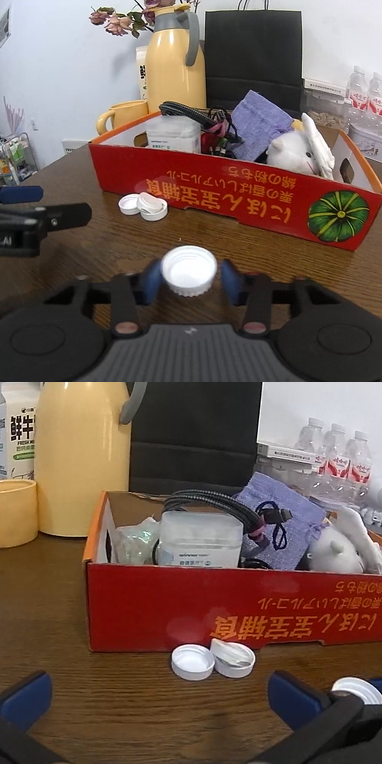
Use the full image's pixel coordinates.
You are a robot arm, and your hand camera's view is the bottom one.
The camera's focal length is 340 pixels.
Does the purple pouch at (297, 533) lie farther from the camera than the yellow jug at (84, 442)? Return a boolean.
False

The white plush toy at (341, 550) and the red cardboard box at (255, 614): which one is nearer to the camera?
The red cardboard box

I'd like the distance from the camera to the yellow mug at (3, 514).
~0.375 m

